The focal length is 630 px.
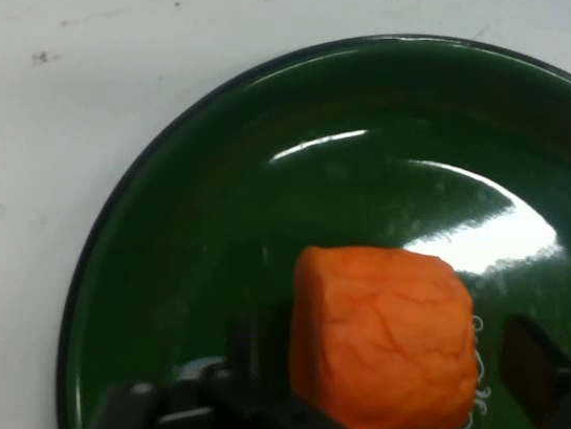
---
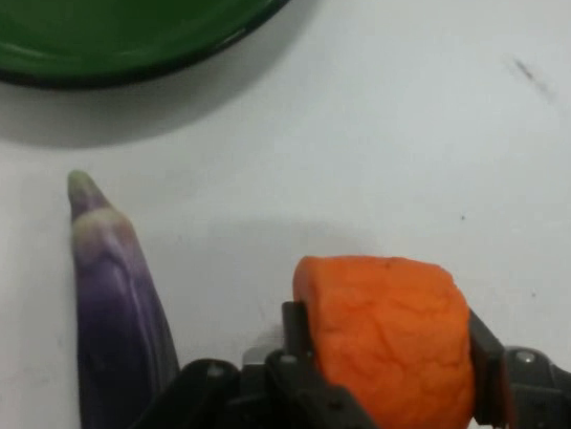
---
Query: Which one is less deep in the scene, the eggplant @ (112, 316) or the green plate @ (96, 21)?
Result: The eggplant
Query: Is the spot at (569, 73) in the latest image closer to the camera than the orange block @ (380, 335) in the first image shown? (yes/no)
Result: No
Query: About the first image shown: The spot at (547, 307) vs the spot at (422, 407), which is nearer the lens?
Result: The spot at (422, 407)
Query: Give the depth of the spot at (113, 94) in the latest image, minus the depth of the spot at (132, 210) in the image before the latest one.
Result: 37 millimetres
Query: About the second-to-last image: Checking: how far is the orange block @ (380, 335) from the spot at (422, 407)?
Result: 22 millimetres
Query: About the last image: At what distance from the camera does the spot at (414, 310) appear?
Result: 151 millimetres
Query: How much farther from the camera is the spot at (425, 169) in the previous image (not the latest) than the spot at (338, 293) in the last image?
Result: 84 millimetres
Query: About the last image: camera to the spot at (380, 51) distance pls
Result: 250 millimetres
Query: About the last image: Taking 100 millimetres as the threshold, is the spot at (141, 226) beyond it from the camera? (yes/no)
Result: Yes
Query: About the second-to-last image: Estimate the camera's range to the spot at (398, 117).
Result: 242 millimetres
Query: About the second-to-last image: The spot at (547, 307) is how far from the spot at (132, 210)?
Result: 146 millimetres
